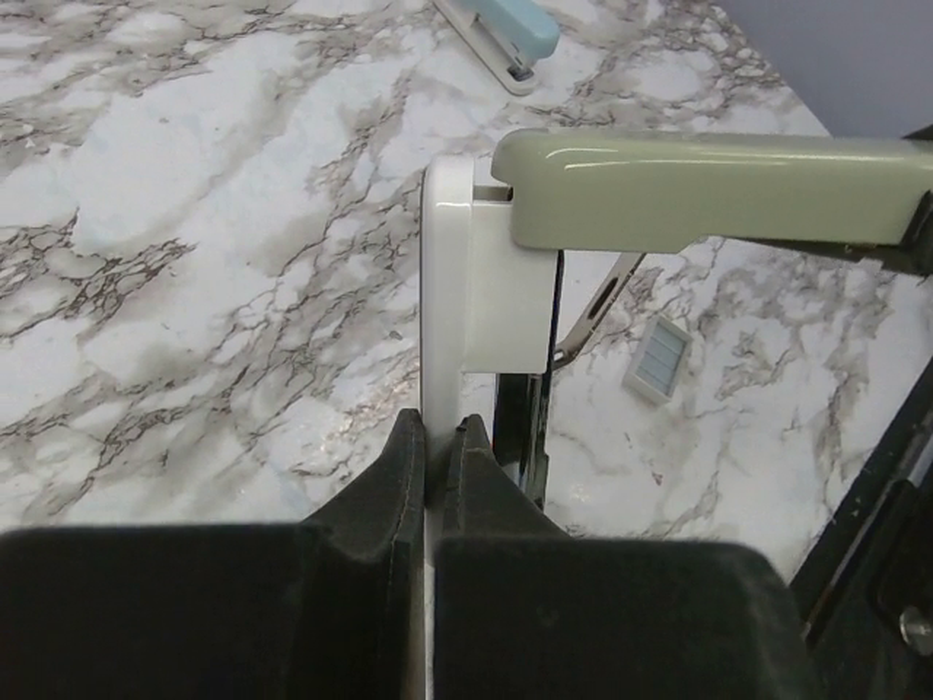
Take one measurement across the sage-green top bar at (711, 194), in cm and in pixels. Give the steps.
Real size ≈ 1.8 cm
Endpoints: (710, 233), (713, 134)
Size in the image = √((713 − 710)² + (233 − 134)²) = 99 px
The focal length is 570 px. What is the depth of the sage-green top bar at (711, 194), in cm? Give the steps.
Distance from the camera = focal length × real size ÷ size in the image = 570 × 1.8 ÷ 99 = 10.4 cm
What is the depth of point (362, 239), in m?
0.340
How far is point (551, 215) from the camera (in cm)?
10.6
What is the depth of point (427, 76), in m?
0.401
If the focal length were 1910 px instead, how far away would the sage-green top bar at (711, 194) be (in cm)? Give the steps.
Distance from the camera = focal length × real size ÷ size in the image = 1910 × 1.8 ÷ 99 = 34.7 cm
